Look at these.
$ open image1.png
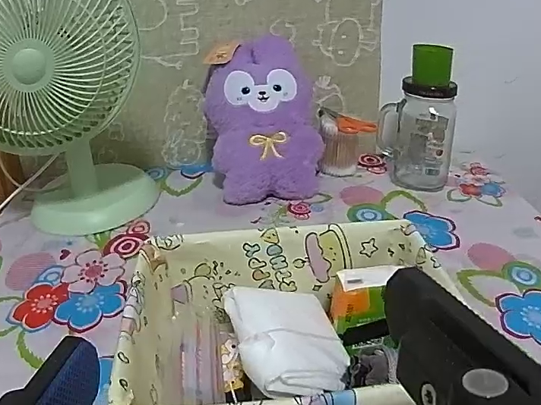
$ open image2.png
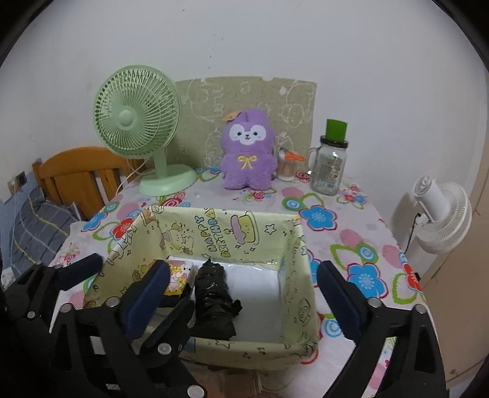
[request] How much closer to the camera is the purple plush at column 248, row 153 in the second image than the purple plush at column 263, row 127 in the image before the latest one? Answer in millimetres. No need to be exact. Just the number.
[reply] 124
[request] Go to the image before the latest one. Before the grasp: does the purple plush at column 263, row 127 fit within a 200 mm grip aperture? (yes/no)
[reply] yes
